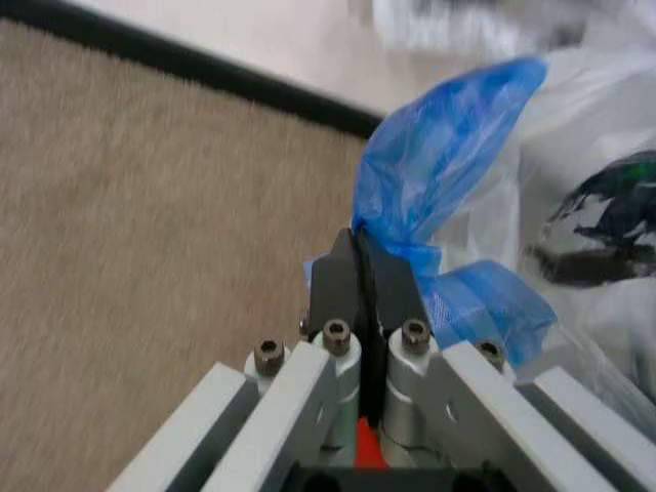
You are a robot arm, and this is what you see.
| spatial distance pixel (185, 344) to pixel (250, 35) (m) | 0.32 |
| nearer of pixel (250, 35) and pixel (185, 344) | pixel (185, 344) |
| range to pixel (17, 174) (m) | 0.39 |
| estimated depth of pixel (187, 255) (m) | 0.43 |
